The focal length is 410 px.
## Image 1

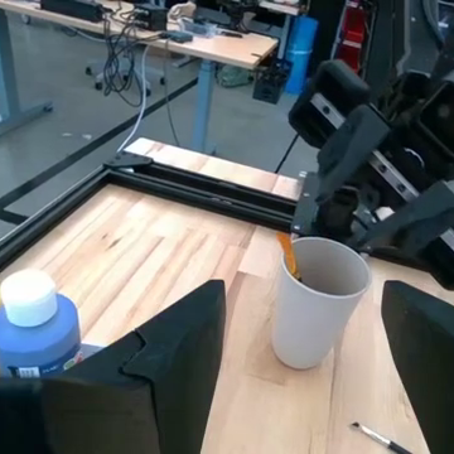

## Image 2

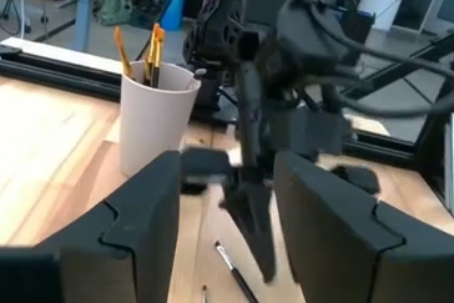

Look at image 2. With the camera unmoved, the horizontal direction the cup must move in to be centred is right.
